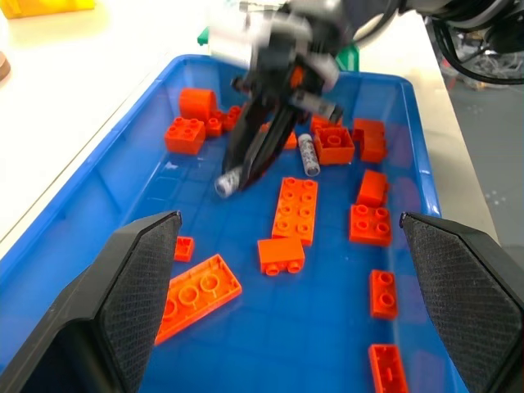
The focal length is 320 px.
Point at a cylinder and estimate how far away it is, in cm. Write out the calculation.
Position in the image: (226, 184)
Edge pixels: (216, 190), (240, 177)
Size in pixels = sqrt((240 - 216)**2 + (190 - 177)**2) = 27 px
Physical size ~ 2.1 cm
Distance = focal length * physical size / size in pixels = 320 * 2.1 / 27 = 24.9 cm
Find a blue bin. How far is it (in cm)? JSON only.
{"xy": [299, 332], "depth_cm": 20.2}
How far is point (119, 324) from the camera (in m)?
0.062
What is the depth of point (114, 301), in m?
0.060
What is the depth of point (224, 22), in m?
0.178
